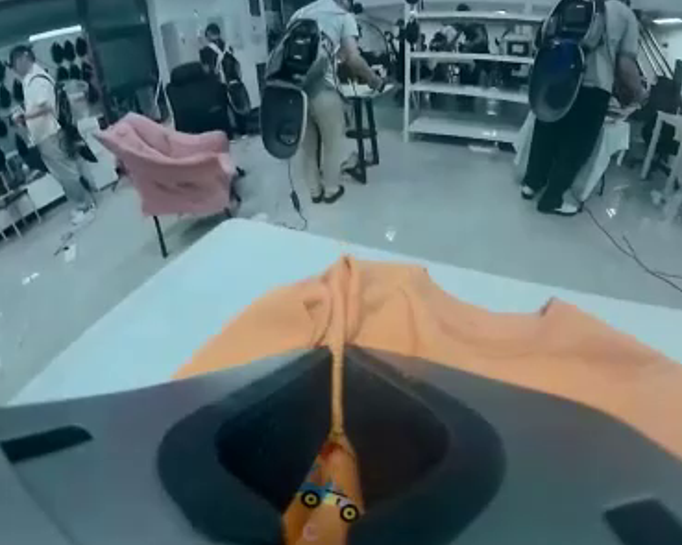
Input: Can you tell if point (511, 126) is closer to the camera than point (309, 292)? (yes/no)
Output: no
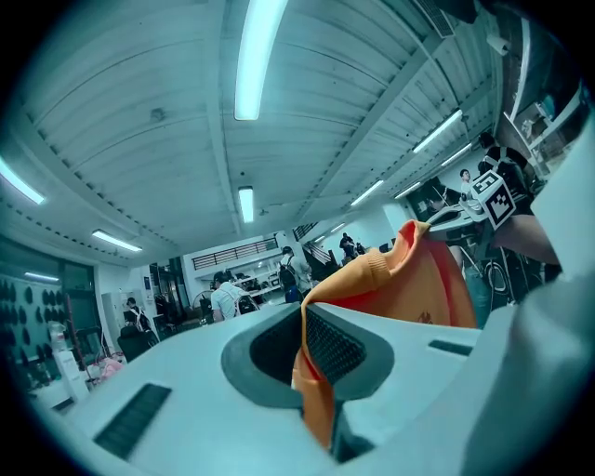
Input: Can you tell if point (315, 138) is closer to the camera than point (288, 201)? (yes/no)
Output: yes
